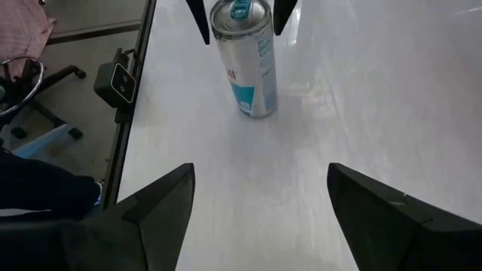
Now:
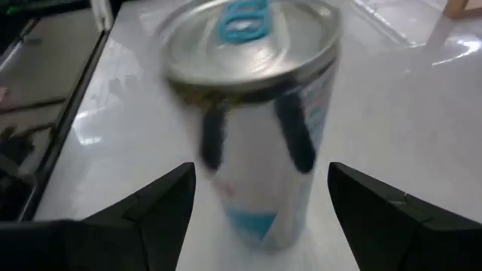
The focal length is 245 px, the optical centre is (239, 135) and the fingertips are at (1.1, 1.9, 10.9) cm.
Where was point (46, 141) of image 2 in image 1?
[132, 62]
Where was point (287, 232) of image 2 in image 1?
[262, 104]
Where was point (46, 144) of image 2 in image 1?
[133, 65]
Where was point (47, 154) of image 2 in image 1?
[134, 70]
